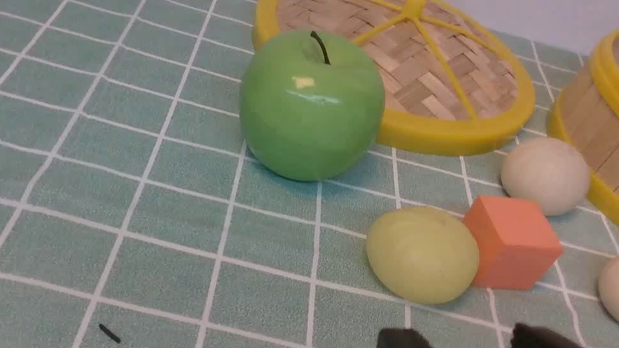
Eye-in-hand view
Q1. I'd like the distance from the camera to the yellow-green bun.
A1. 279 millimetres.

Q2. Before I do anything, I need to know how wide the yellow-green bun is.
A2. 54 millimetres.

Q3. Depth estimate for the basket located at 460,95, please.
A3. 406 millimetres.

Q4. Compute the norm of the vector from the yellow-green bun located at 420,242 to the basket located at 460,95.
A4. 175 millimetres.

